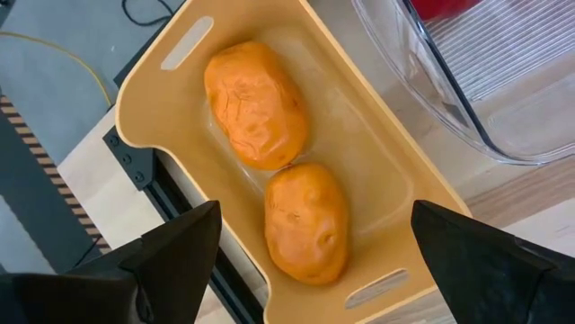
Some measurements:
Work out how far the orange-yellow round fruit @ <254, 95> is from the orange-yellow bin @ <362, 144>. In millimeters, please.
roughly 94 mm
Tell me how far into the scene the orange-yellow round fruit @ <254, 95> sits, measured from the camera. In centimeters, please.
Roughly 18.2 cm from the viewpoint.
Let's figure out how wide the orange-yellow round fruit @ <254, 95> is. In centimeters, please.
I'd put it at 5.6 cm.
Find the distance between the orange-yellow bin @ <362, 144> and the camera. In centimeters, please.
That's 22.6 cm.
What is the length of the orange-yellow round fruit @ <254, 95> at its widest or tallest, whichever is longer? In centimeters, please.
That's around 8.5 cm.
